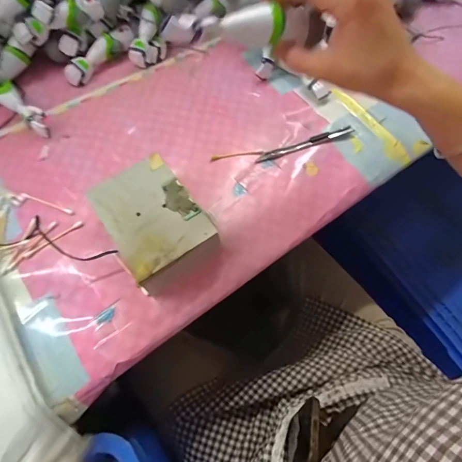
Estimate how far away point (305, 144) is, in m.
0.430
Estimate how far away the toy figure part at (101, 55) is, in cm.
48.7
